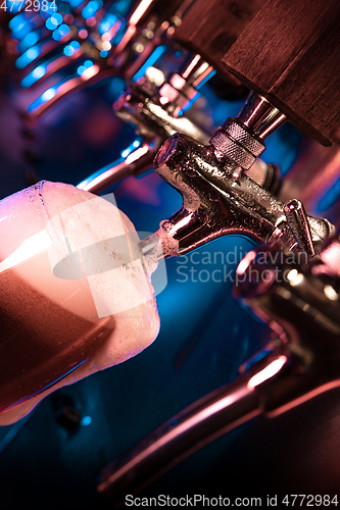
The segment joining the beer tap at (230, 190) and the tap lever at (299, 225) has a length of 44 mm.
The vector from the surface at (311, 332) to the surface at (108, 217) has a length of 151 mm.
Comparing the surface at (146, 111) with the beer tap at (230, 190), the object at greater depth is the surface at (146, 111).
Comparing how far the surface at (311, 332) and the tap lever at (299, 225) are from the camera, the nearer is the tap lever at (299, 225).
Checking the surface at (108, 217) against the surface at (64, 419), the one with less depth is the surface at (108, 217).
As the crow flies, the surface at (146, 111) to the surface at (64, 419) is 260 mm.
